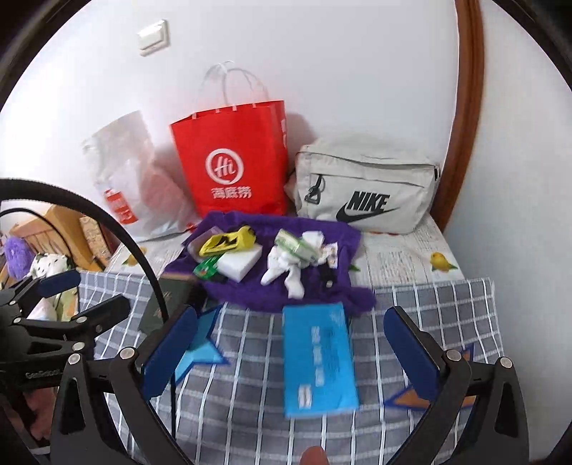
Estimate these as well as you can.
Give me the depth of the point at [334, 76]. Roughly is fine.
The camera is 39 cm from the point at [334, 76].
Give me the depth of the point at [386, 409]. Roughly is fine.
The camera is 22 cm from the point at [386, 409].
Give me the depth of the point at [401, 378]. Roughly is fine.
The camera is 25 cm from the point at [401, 378].
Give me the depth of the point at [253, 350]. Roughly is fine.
The camera is 31 cm from the point at [253, 350].
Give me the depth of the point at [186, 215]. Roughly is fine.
The camera is 52 cm from the point at [186, 215].
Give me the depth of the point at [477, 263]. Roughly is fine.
The camera is 46 cm from the point at [477, 263].
